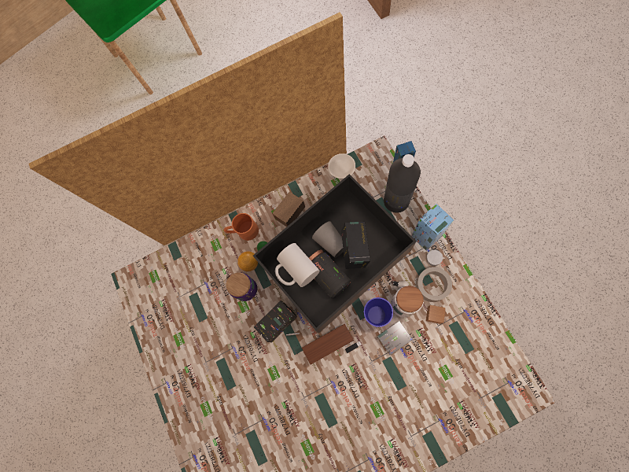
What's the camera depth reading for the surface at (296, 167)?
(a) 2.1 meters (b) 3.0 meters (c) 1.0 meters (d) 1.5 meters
a
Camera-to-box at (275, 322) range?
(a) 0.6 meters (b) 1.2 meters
b
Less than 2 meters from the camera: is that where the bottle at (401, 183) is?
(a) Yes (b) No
a
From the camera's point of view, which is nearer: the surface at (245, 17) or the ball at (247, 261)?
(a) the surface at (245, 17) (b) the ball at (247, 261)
b
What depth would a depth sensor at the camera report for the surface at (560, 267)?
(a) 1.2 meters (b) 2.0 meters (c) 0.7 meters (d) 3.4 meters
b
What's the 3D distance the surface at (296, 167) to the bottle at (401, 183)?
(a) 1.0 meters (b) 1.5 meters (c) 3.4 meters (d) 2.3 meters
a
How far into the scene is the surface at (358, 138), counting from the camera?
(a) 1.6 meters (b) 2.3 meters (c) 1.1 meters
b
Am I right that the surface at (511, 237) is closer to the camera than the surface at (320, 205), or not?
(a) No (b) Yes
a
